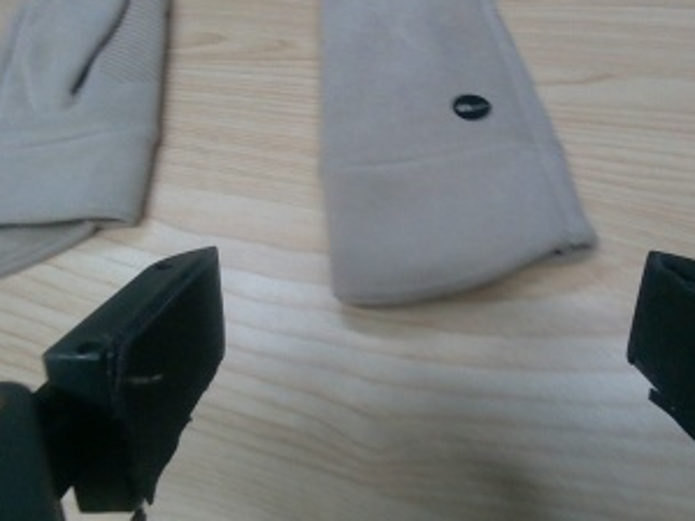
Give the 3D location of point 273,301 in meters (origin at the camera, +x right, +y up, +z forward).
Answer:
(-0.024, -0.013, 0.168)

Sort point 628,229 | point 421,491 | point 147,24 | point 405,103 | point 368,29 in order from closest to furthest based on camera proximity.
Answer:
point 421,491 → point 628,229 → point 405,103 → point 368,29 → point 147,24

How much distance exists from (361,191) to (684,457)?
122 millimetres

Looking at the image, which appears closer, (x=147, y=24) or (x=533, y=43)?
(x=533, y=43)

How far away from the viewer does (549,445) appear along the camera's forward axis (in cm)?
13.3

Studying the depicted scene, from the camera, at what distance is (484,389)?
0.470ft

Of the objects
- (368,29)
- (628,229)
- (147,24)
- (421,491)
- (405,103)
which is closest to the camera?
(421,491)

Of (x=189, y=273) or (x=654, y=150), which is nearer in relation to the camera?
(x=189, y=273)

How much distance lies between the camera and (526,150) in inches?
6.92

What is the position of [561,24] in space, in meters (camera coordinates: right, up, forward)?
(0.101, 0.111, 0.230)

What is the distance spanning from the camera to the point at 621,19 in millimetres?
228

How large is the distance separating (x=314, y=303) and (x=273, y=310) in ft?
0.045

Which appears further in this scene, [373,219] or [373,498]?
[373,219]

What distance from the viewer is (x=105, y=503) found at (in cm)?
7.1

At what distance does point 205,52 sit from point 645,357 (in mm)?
233

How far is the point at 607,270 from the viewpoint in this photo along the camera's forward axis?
158 millimetres

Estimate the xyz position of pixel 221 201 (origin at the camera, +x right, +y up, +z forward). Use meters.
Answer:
(-0.047, 0.023, 0.195)

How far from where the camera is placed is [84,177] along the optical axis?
194mm

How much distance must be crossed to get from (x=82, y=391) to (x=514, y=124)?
165mm

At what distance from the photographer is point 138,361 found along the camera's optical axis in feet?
0.229

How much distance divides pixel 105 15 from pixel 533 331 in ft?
0.790

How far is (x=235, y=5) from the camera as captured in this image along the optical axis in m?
0.269
